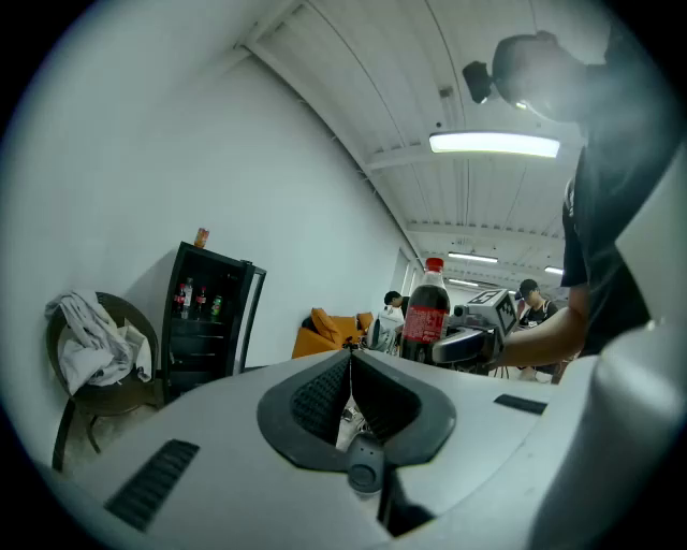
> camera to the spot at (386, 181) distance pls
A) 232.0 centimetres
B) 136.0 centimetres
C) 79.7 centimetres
A)
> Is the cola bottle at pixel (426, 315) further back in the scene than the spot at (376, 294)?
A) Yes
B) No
B)
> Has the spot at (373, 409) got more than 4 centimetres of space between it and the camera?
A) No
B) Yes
B)
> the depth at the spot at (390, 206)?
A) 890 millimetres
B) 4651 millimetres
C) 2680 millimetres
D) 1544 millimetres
C)
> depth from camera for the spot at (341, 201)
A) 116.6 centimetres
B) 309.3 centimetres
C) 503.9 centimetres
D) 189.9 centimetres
D)
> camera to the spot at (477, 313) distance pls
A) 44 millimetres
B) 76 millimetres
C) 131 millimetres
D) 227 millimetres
D)
